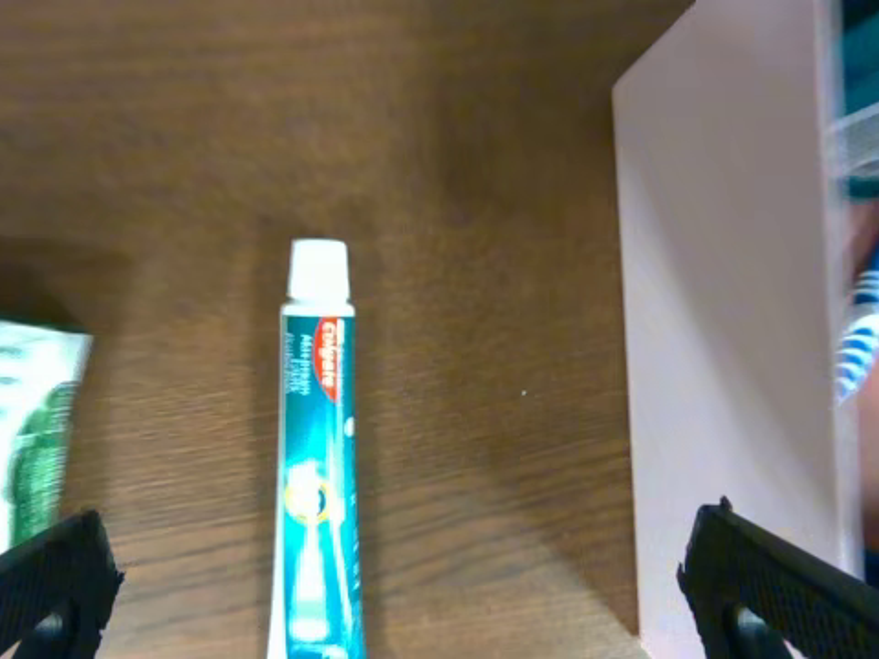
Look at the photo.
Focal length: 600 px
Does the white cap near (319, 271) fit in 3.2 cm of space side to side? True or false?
True.
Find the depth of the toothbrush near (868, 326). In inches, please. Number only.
7.9
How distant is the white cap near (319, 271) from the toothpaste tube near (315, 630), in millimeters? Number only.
109
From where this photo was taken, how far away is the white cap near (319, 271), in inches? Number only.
7.0
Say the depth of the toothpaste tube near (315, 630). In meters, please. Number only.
0.181
